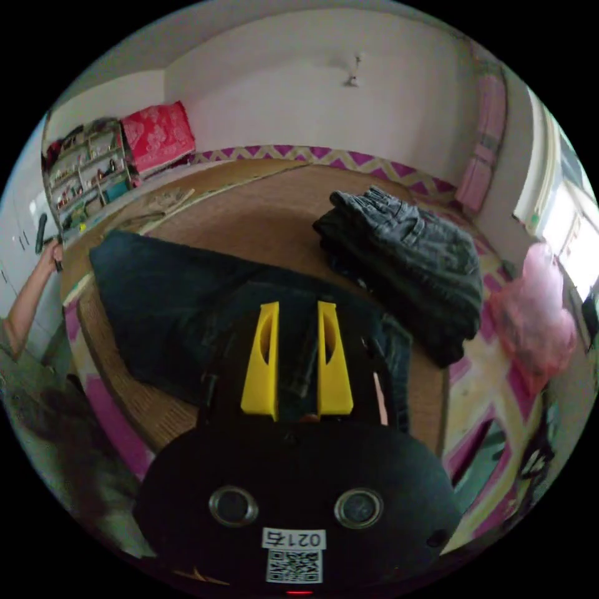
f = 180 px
Q1. How far away from the viewer does point <430, 382> sit?
A: 0.423 m
B: 0.239 m
A1. B

Q2. Looking at this photo, what's the depth of point <267, 160>?
A: 0.290 m
B: 0.838 m
C: 0.493 m
D: 1.425 m
A2. D

Q3. what is distance of point <312, 151> to the camera
A: 0.708 m
B: 4.887 m
C: 1.348 m
D: 2.566 m
A3. C

Q4. Depth of point <228, 158> from the viewer?
A: 2.431 m
B: 1.660 m
A4. B

Q5. How far is point <313, 198> from where the picture was taken?
A: 0.360 m
B: 1.362 m
C: 0.700 m
D: 0.185 m
A5. C

